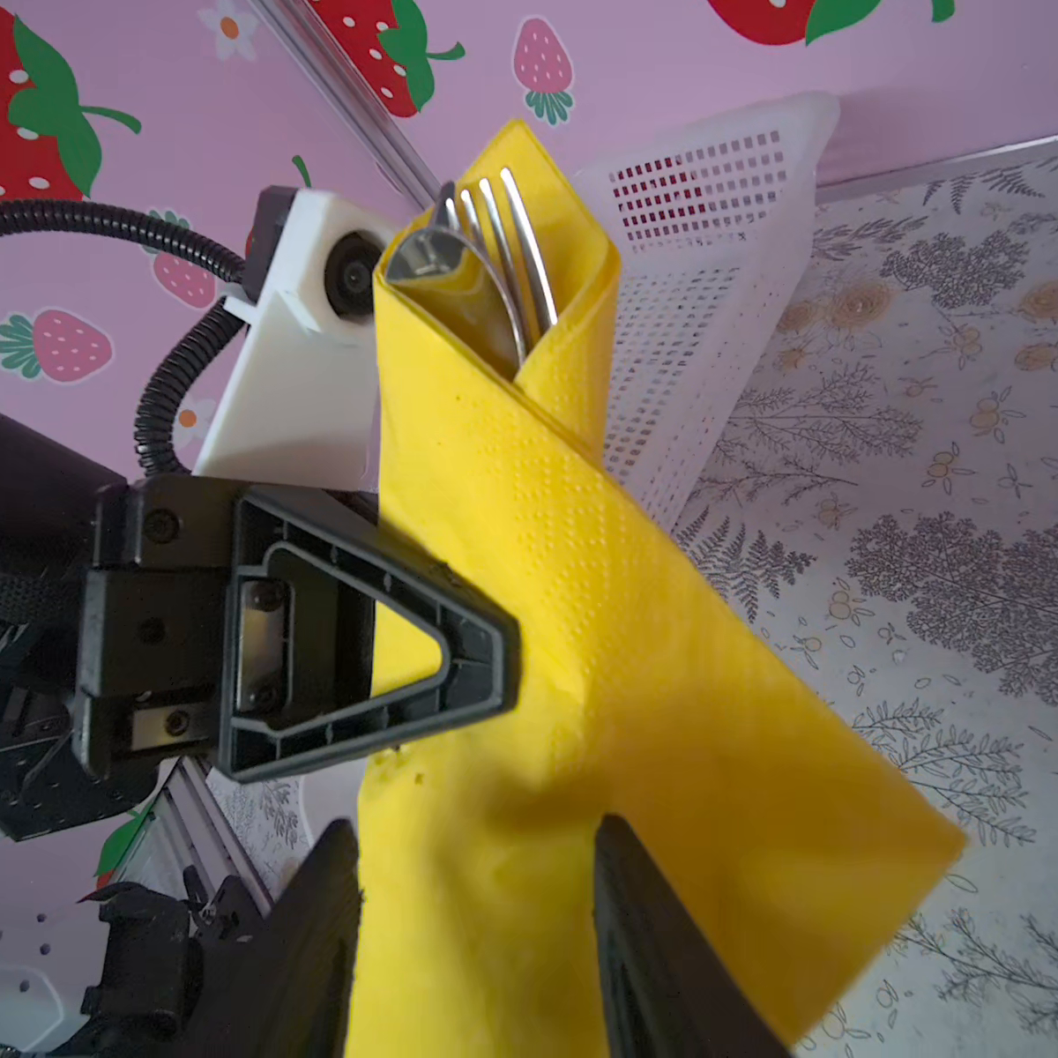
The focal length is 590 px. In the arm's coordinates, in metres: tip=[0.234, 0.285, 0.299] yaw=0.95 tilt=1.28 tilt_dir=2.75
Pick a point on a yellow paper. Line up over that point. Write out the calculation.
Yellow paper: pixel (664, 725)
Going straight down, the gripper lands at: (498, 866)
Gap right in the picture ≈ 0.034 m
Gap up in the picture ≈ 0.013 m
Picture right, in the arm's axes = (cos(yaw), sin(yaw)) = (cos(0.95), sin(0.95)) = (0.582, 0.813)
Picture up, in the arm's axes = (-sin(yaw), cos(yaw)) = (-0.813, 0.582)
Move = gap right × picture right + gap up × picture up = 0.034 × (0.582, 0.813) + 0.013 × (-0.813, 0.582) = (0.009, 0.035) m
Goal = tip + move = (0.234, 0.285) + (0.009, 0.035) = (0.243, 0.320) m
Distance to move = √(0.009² + 0.035²) = 0.036 m
Already lined up (within 0.02 m)? 0.036 ≥ 0.02, so no
